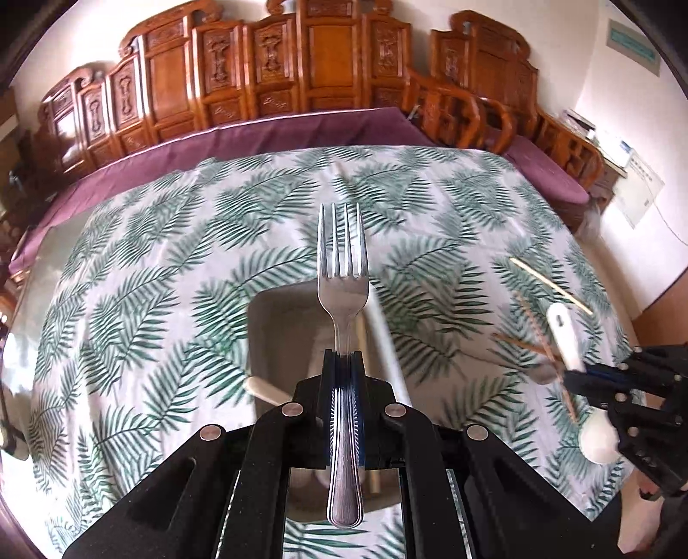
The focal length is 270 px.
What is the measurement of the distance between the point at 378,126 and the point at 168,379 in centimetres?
96.7

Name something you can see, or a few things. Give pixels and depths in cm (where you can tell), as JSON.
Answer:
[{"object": "steel fork", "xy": [342, 296], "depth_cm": 13.6}, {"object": "spoon", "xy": [563, 331]}, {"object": "grey bin", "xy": [280, 326], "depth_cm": 27.5}]

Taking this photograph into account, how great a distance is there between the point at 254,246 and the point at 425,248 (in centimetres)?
23.3

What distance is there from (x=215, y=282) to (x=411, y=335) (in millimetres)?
245

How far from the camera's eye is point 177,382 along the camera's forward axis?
0.773 feet

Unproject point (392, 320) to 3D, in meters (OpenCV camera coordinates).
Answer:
(0.054, 0.031, 0.289)

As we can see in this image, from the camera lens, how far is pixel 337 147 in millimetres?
499

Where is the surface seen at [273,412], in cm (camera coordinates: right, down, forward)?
(-2.3, 3.9, 7.8)

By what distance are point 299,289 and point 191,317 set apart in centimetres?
14.6

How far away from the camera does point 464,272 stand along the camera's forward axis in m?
0.332

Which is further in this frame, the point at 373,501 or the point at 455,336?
the point at 455,336

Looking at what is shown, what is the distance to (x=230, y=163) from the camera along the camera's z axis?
463 mm

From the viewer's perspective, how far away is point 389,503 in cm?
15.1

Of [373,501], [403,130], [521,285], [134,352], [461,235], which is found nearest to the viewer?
[373,501]

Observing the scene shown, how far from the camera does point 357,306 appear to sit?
0.440 ft

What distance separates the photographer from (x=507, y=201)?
1.448ft

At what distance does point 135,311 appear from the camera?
0.274 metres

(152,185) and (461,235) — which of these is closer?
(461,235)
